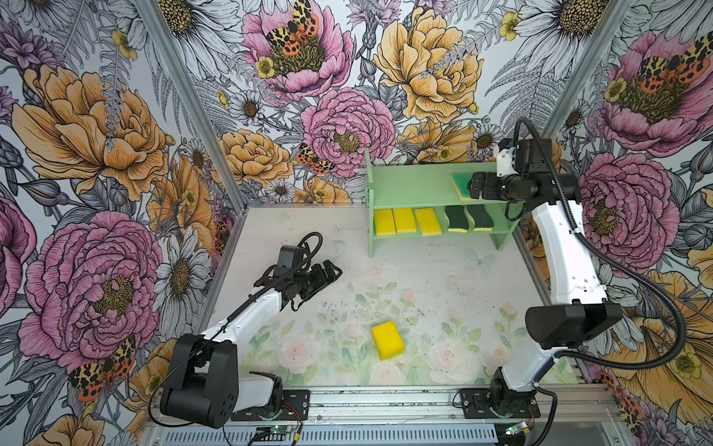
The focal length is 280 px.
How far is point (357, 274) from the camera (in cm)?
102.4
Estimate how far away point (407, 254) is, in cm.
108.0
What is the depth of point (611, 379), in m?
0.77
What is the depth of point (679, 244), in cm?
60.7
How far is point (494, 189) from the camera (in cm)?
69.5
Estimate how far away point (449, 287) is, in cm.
99.9
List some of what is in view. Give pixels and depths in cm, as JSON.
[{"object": "yellow sponge lying alone", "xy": [389, 343], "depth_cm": 82.3}]
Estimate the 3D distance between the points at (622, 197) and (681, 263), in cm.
20.9
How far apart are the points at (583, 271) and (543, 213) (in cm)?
11.5
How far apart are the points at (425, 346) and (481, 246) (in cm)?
47.9
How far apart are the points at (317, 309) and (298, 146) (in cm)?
60.1
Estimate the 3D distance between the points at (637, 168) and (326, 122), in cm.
89.6
